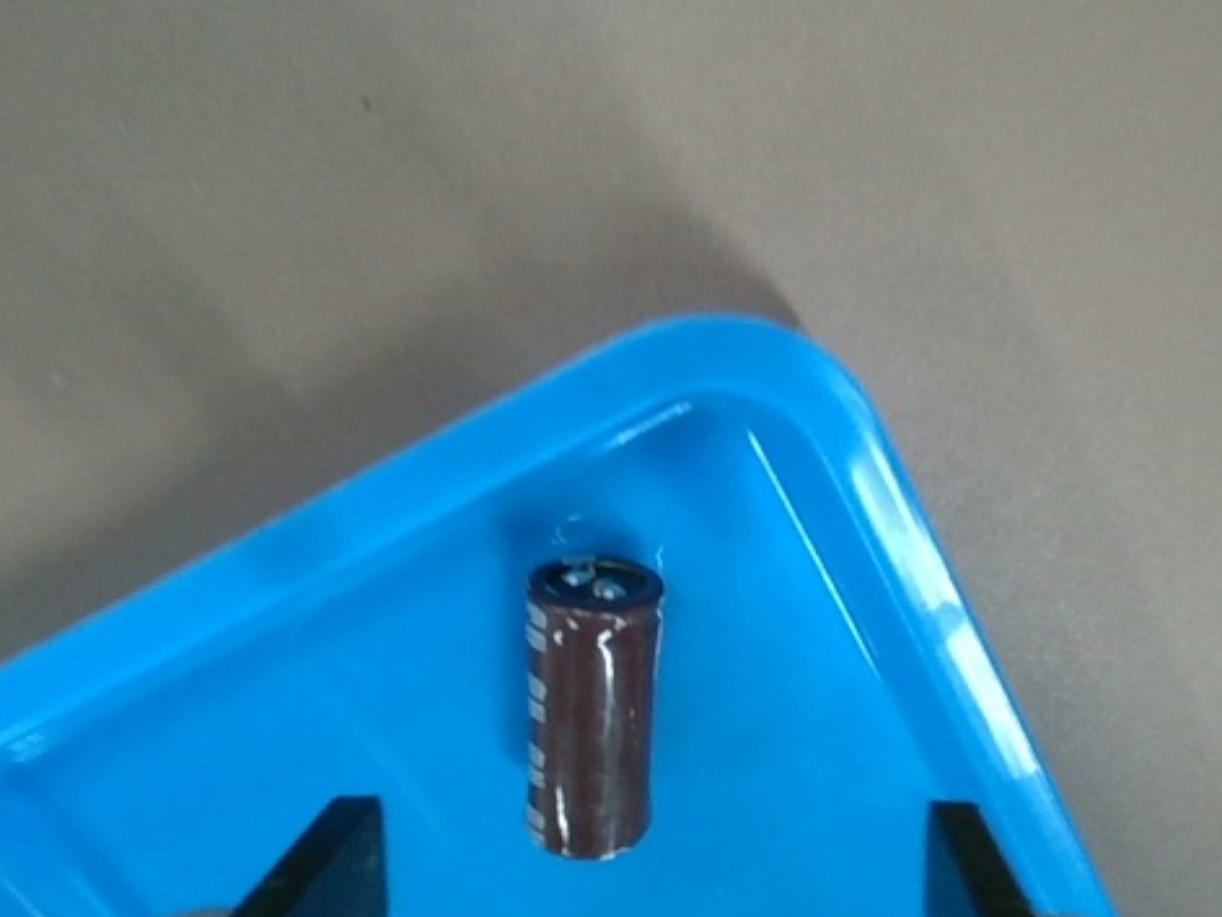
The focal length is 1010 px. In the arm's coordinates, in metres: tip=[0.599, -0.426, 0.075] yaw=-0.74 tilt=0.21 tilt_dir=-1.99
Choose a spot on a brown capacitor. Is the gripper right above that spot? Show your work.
Brown capacitor: at (588, 708)
Where the gripper would land: (651, 702)
Gap right in the image ≈ -0.013 m
Gap up in the image ≈ 0.001 m
Image right, in the arm's axes = (cos(yaw), sin(yaw)) = (cos(-0.74), sin(-0.74)) = (0.738, -0.674)
Image up, in the arm's axes = (-sin(yaw), cos(yaw)) = (0.674, 0.738)
Move = gap right * image right + gap up * image up = -0.013 * (0.738, -0.674) + 0.001 * (0.674, 0.738) = (-0.009, 0.010) m
New position = tip + move = (0.599, -0.426) + (-0.009, 0.010) = (0.590, -0.416) m
Length of the move = sqrt((-0.009)^2 + 0.010^2) = 0.013 m
Lined up (within 0.02 m)? 0.013 < 0.02, so yes
